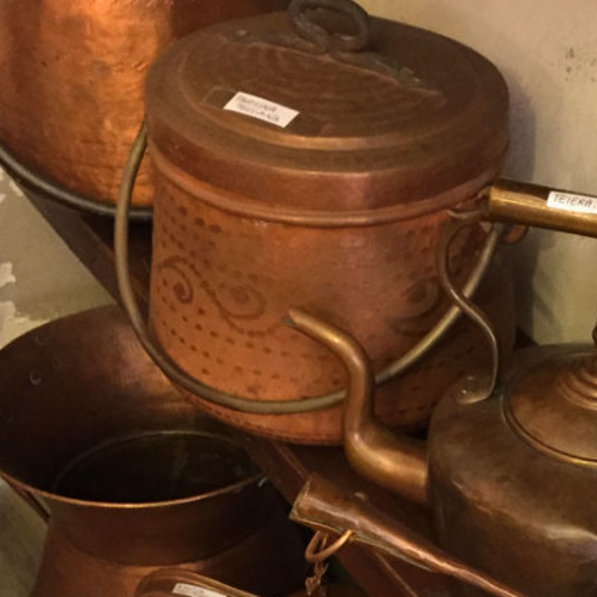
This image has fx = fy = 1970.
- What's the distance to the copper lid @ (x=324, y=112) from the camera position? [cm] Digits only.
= 130.4
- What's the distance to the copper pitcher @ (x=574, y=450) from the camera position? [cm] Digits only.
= 117.3
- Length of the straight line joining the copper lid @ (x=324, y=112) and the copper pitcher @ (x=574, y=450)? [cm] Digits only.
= 30.2
